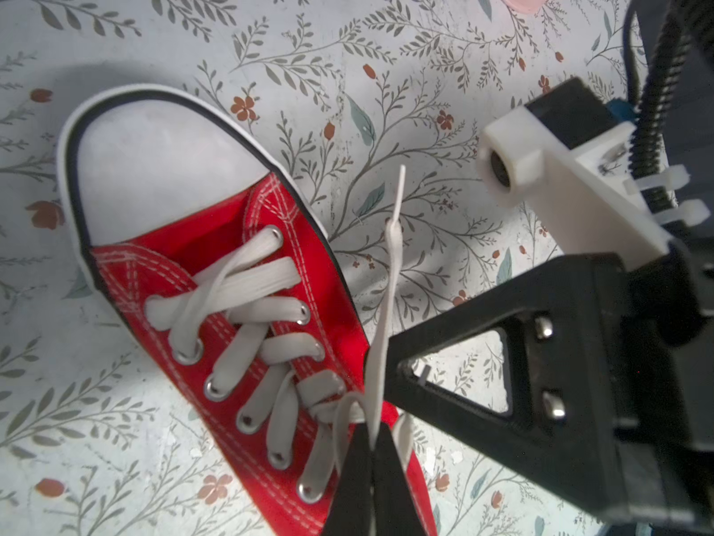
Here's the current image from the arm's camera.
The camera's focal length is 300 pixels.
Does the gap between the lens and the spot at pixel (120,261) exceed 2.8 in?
yes
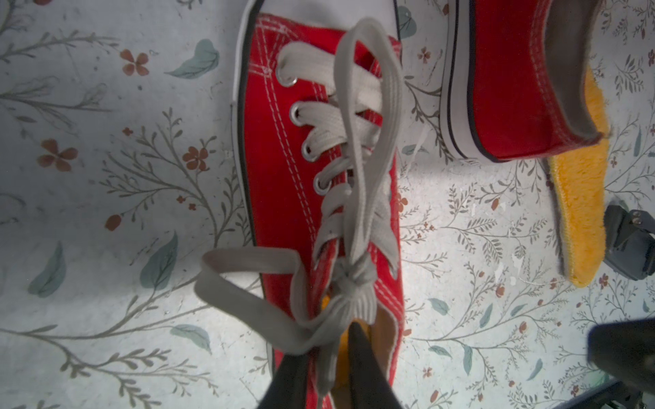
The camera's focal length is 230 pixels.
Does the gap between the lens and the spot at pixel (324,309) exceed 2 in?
yes
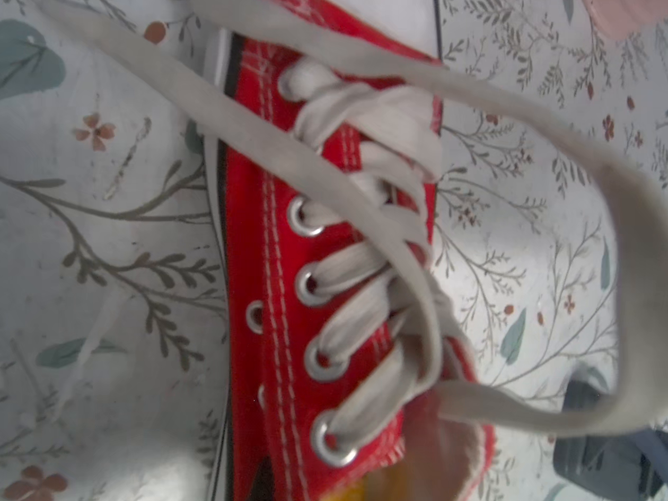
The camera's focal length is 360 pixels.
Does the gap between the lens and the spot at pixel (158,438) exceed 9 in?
no
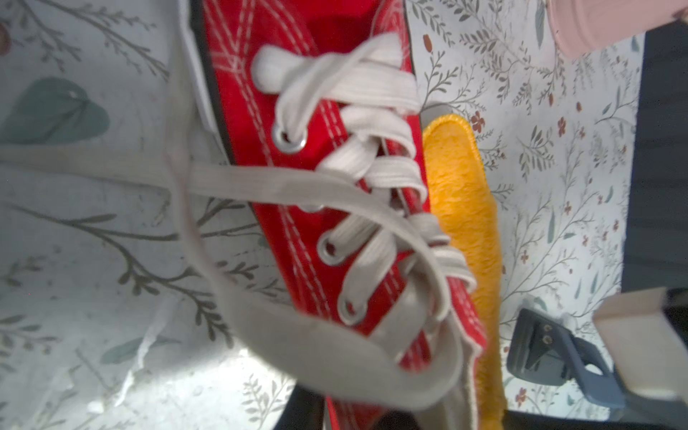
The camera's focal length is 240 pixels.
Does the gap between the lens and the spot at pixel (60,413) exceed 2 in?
yes
